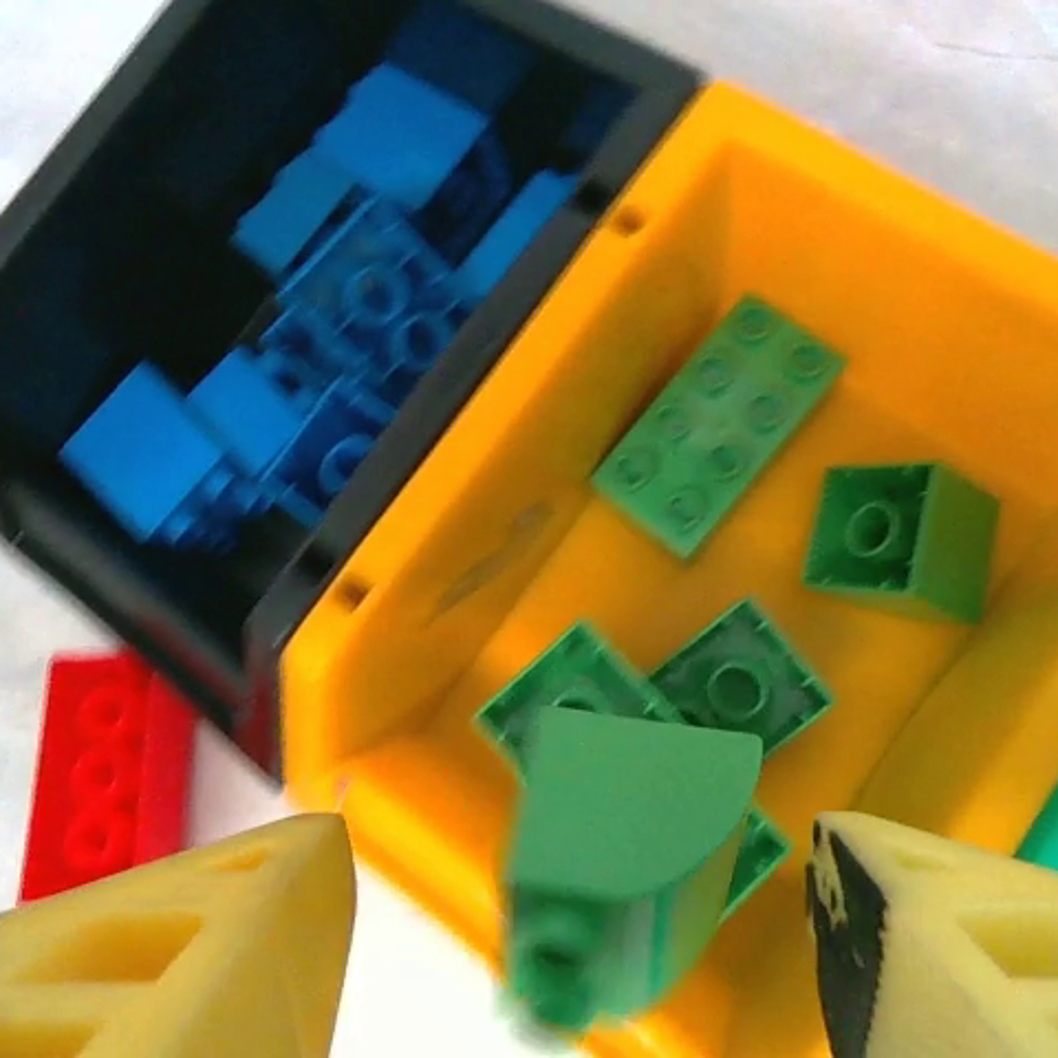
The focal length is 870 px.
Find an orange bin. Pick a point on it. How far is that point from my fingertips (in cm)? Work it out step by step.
Where the fingertips would meet: at (578, 858), depth ≈ 9.3 cm
Orange bin: at (973, 245), depth ≈ 15.6 cm
Ahead = object depth - fingertip depth = 15.6 - 9.3 = 6.3 cm
Right of the fingertips ≈ 7.3 cm
Down from the fingertips ≈ -8.7 cm
Distance = √(ahead² + right² + down²) = √(6.3² + 7.3² + (-8.7)²) = 13.0 cm
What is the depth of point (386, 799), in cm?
18.7
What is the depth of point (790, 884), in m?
0.209
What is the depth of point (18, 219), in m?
0.194
